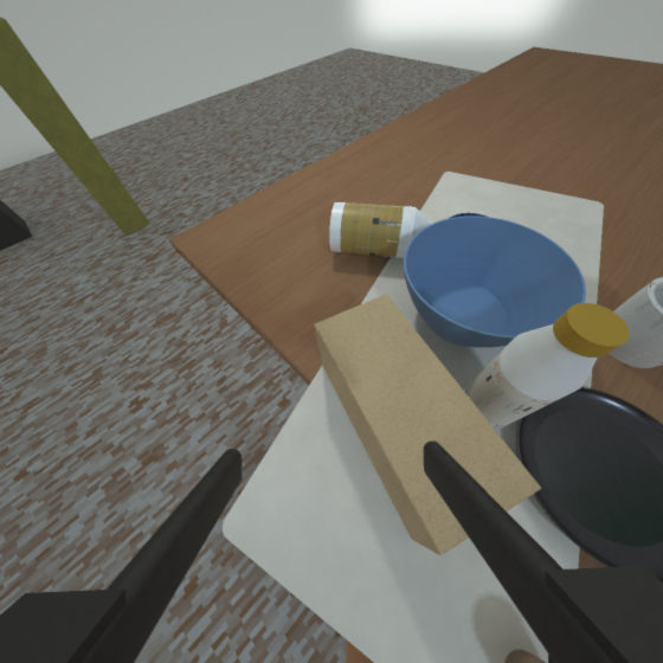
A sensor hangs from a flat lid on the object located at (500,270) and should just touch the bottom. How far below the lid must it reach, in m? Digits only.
0.075
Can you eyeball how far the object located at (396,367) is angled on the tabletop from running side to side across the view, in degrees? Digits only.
64
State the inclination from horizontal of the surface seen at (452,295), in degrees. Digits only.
0
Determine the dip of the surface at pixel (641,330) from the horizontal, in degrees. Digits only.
88
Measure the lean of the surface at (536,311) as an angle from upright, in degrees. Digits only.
27
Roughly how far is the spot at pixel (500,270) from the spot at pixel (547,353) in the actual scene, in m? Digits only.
0.207
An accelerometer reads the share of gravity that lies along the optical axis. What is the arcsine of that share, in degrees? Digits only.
57
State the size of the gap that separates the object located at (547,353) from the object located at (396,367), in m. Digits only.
0.031
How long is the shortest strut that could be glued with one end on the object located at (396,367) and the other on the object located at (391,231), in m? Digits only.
0.127
